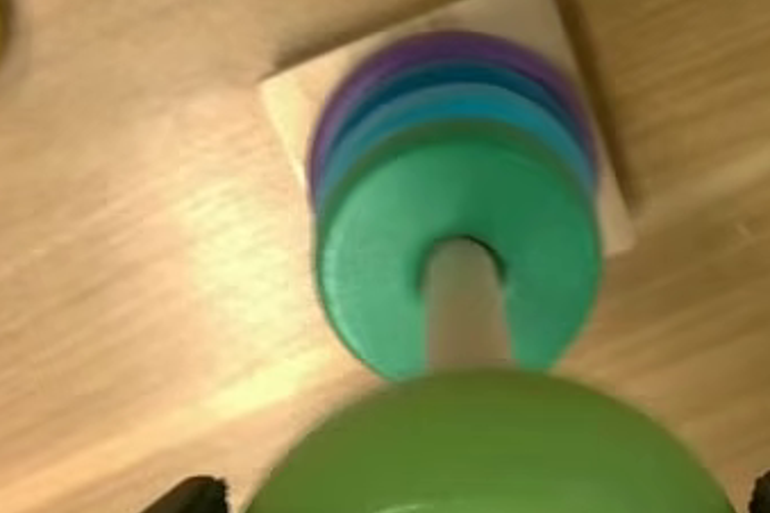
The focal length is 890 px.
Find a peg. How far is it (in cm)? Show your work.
Position in the image: (466, 307)
Edges: (425, 307), (502, 301)
Apparent span = √((502 - 425)² + (307 - 301)²) = 77 px
True span ≈ 1.3 cm
Distance from the camera = focal length × true span / apparent span = 890 × 1.3 / 77 = 15.0 cm
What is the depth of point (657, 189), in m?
0.28
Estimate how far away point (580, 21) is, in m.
0.26
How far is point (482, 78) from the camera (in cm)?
20.4
